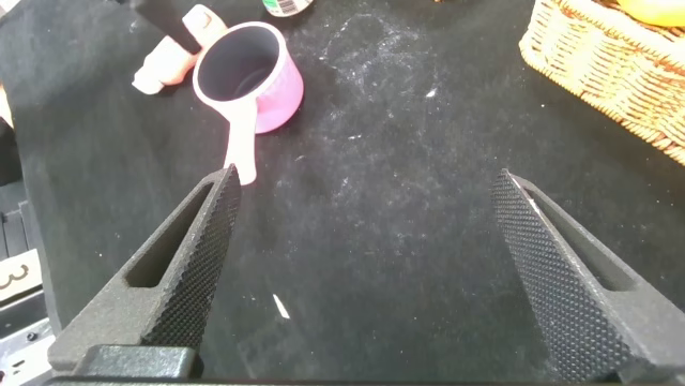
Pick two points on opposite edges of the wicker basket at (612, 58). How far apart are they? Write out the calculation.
Real span ≈ 6.4 cm
Opposite edges: (594, 106), (647, 25)
Span in the image = √((647 - 594)² + (106 - 25)²) = 97 px
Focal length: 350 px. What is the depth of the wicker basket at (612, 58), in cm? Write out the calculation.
Depth = focal length × real span / span in the image = 350 × 6.4 / 97 = 23.1 cm
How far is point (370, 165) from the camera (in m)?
0.284
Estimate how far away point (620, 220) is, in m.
0.218
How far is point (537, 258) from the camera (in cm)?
10.2
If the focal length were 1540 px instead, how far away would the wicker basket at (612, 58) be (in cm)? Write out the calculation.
Depth = focal length × real span / span in the image = 1540 × 6.4 / 97 = 101.6 cm
